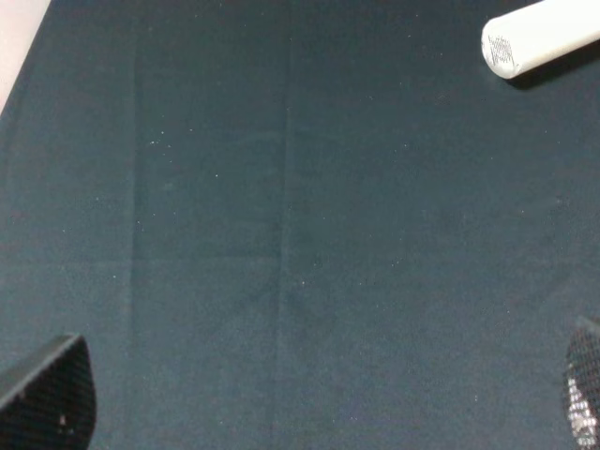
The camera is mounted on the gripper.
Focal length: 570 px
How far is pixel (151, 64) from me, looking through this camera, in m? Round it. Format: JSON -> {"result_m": 0.50}
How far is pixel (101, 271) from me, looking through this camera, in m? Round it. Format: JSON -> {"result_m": 0.40}
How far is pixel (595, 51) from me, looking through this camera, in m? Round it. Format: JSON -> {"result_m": 0.51}
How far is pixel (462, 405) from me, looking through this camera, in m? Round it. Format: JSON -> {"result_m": 0.35}
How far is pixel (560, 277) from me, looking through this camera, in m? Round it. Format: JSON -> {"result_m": 0.39}
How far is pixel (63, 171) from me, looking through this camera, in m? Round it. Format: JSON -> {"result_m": 0.44}
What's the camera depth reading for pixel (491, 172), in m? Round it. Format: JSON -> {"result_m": 0.44}
